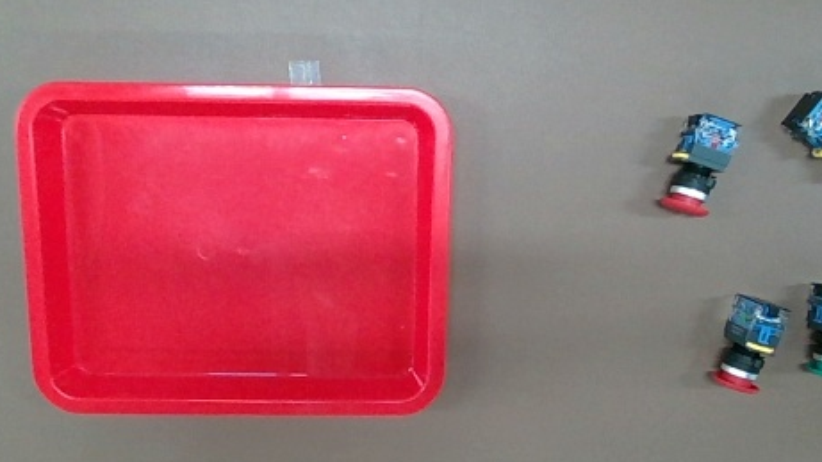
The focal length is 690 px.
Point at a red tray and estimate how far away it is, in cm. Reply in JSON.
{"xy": [238, 243], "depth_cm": 56.6}
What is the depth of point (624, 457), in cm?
61.3
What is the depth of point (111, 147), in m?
0.549
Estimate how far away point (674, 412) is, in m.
0.608
